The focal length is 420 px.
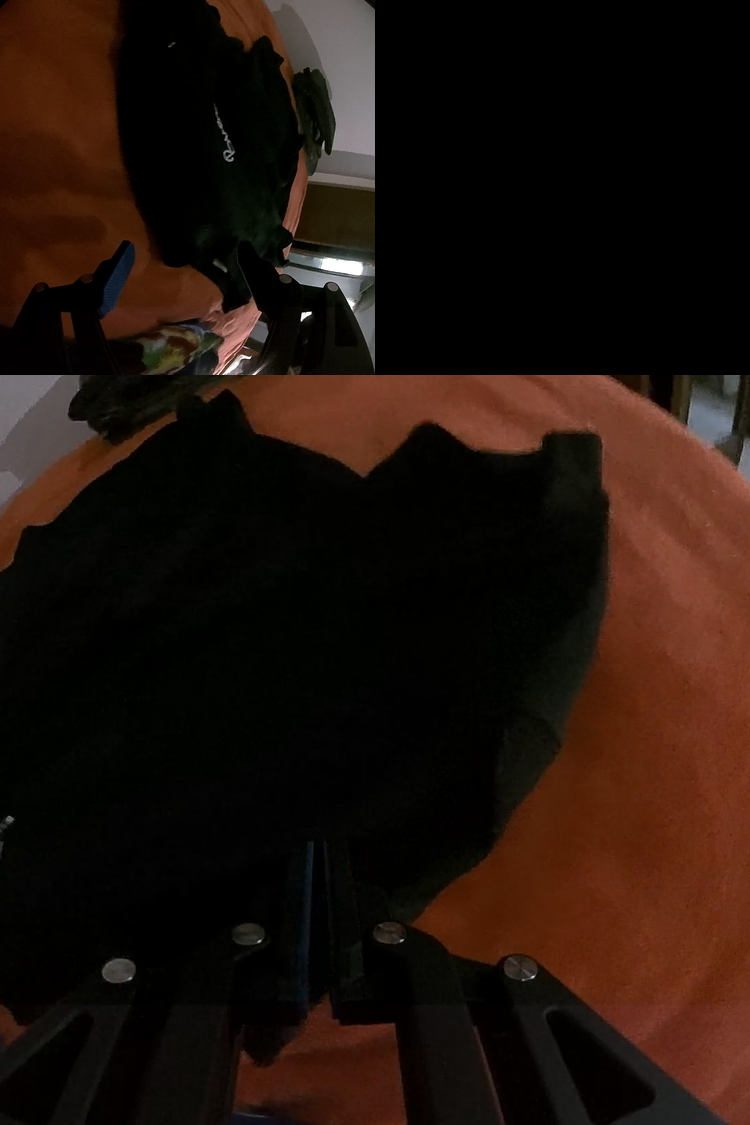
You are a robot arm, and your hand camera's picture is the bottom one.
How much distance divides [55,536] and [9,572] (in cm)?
9.7

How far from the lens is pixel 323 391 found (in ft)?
1.131

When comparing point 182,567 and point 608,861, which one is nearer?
point 608,861

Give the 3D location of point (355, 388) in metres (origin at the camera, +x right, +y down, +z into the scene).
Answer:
(-0.004, -0.397, 0.334)

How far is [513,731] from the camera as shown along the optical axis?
17.5 centimetres

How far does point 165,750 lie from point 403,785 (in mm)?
134

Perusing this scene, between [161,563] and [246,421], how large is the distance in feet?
0.765

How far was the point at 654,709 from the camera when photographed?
0.551ft

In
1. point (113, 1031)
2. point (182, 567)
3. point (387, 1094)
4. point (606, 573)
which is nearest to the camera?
point (113, 1031)

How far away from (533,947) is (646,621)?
0.170 m

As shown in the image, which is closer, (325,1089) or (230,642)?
(325,1089)

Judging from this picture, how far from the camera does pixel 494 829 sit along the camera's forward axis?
0.554ft

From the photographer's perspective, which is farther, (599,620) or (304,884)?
(599,620)

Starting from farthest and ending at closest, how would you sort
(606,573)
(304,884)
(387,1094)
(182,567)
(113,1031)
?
(182,567)
(606,573)
(387,1094)
(304,884)
(113,1031)

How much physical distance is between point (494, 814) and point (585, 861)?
46mm

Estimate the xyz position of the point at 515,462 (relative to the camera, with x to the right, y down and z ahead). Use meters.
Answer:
(0.102, -0.191, 0.222)

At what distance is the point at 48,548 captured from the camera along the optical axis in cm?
35.4

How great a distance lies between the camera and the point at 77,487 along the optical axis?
446 millimetres

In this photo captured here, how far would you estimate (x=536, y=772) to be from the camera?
0.565 feet

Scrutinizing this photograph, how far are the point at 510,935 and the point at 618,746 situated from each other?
0.307 ft

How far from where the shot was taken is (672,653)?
174 millimetres

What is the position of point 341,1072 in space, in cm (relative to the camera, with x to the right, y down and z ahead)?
(-0.8, 14.0, 14.3)

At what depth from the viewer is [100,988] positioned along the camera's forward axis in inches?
2.20
